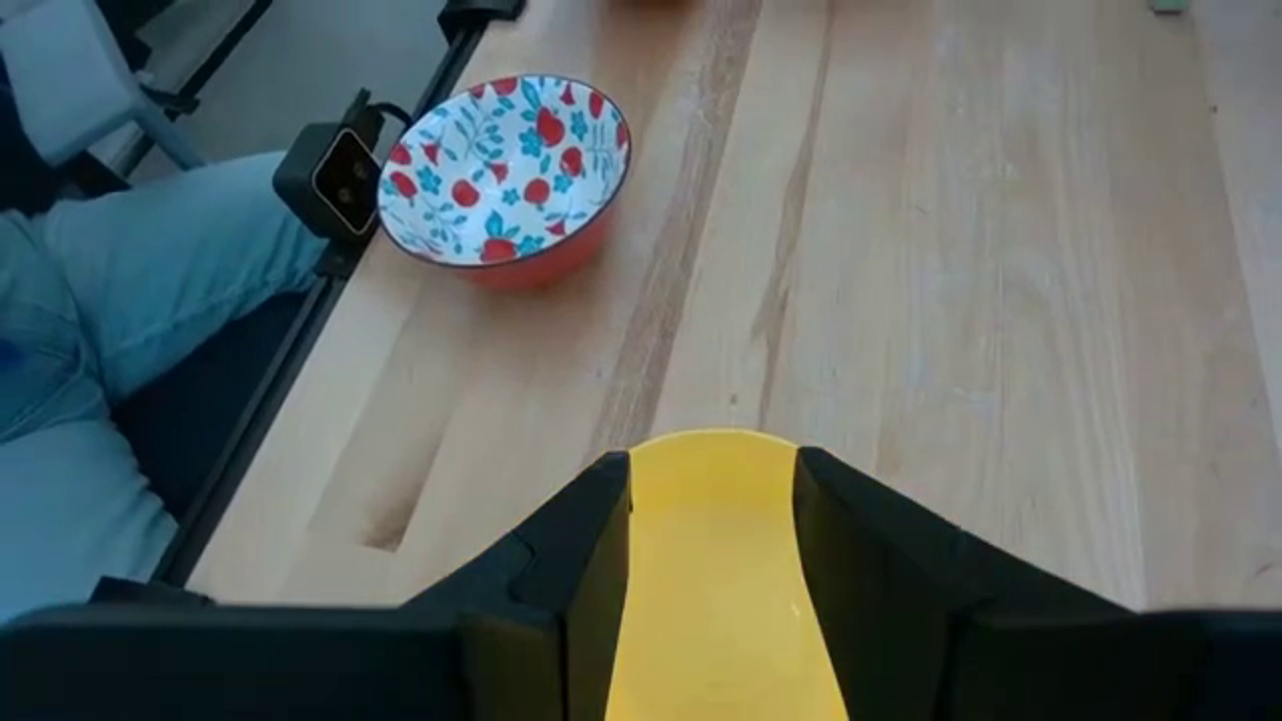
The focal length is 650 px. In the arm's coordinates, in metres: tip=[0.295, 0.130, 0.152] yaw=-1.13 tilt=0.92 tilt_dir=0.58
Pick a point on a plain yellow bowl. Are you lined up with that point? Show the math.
Plain yellow bowl: at (724, 657)
Spot straight below the gripper: (749, 625)
Offset right in the image: about -0.010 m
Offset up in the image: about -0.011 m
Image right, in the arm's axes = (cos(yaw), sin(yaw)) = (cos(-1.13), sin(-1.13)) = (0.427, -0.904)
Image up, in the arm's axes = (-sin(yaw), cos(yaw)) = (0.904, 0.427)
Move = offset right * image right + offset up * image up = -0.010 * (0.427, -0.904) + (-0.011) * (0.904, 0.427) = (-0.014, 0.004) m
Target = tip + move = (0.295, 0.130) + (-0.014, 0.004) = (0.281, 0.134) m
Length of the move = sqrt((-0.014)^2 + 0.004^2) = 0.015 m
Lined up (within 0.02 m)? 0.015 < 0.02, so yes
